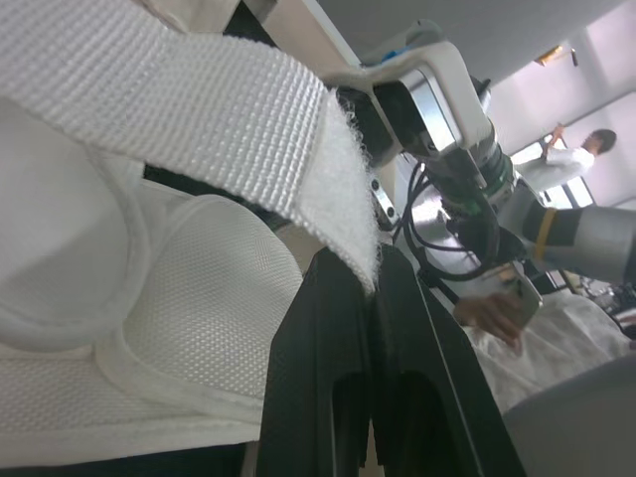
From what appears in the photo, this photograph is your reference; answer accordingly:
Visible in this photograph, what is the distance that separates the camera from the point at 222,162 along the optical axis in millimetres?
61

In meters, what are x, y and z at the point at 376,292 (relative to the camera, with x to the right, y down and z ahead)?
(0.010, 0.010, 0.067)

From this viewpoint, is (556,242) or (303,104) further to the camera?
(556,242)

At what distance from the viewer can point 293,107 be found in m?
0.07

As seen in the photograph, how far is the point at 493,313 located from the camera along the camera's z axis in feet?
2.79

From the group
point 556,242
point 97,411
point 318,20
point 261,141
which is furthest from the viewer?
point 318,20

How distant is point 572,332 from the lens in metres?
0.89

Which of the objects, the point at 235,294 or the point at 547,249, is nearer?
the point at 235,294

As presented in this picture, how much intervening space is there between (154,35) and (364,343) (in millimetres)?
63

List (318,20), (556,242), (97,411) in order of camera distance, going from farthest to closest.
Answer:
(318,20) > (556,242) > (97,411)

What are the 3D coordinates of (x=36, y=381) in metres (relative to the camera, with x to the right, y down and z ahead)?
(-0.061, 0.031, 0.083)

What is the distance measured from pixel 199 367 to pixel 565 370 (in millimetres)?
964

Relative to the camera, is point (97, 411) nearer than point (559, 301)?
Yes

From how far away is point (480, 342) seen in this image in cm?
86.7

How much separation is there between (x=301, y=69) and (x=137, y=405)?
0.08 m

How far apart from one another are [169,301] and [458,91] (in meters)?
0.13

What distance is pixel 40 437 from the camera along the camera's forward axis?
0.262 ft

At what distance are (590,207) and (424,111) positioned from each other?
0.848 feet

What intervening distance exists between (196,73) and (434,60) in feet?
0.39

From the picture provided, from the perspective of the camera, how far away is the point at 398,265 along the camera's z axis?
0.234ft

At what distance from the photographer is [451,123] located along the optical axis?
0.531 feet

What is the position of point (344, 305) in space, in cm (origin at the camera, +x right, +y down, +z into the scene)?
(0.4, 1.1, 6.4)

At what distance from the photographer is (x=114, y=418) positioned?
8.5cm
